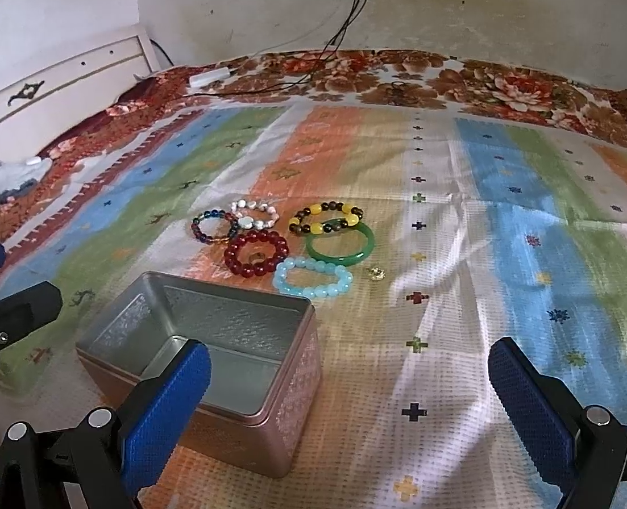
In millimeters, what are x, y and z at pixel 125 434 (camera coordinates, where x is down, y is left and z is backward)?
(41, 44, -64)

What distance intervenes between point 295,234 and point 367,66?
2.670 ft

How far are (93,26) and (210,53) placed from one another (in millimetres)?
499

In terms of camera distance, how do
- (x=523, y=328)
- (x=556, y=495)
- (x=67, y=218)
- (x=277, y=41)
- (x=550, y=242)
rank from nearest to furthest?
(x=556, y=495)
(x=523, y=328)
(x=550, y=242)
(x=67, y=218)
(x=277, y=41)

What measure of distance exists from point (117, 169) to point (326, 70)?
2.266 ft

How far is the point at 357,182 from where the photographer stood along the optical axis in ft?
1.549

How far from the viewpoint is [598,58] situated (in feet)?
2.386

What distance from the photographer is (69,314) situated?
0.977 ft

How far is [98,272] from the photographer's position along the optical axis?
0.351 meters

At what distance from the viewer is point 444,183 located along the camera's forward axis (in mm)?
457

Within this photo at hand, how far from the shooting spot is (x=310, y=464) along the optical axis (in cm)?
18.5

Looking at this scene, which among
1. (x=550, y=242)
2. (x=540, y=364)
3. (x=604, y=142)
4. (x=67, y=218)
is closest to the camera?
(x=540, y=364)

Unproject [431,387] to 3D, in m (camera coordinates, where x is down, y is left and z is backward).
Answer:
(0.093, -0.080, -0.220)

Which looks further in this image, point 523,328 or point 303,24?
point 303,24

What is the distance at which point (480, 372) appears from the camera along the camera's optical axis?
0.734 feet

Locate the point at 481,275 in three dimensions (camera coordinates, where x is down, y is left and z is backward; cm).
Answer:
(2.1, -16.3, -31.5)

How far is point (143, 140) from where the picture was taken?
72.0cm

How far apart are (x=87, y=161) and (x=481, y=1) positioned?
1183 mm

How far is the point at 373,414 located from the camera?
210 millimetres

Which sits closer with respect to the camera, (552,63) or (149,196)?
(149,196)

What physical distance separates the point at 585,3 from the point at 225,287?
129.1 centimetres

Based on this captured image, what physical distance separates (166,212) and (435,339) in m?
0.377

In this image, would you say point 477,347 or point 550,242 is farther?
point 550,242
